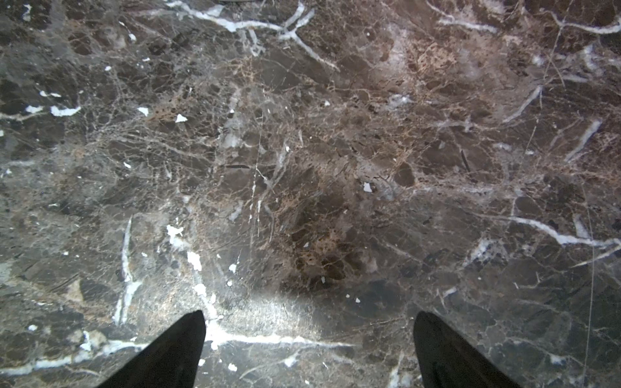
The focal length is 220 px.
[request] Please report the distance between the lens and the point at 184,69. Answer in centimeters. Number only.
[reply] 16.6
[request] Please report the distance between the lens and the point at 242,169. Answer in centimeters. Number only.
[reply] 16.5
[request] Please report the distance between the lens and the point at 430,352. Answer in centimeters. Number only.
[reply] 8.0
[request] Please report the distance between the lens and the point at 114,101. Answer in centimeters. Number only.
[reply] 16.4
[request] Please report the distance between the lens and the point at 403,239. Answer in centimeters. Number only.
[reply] 16.5
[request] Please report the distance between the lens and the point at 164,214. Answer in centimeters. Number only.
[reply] 16.1
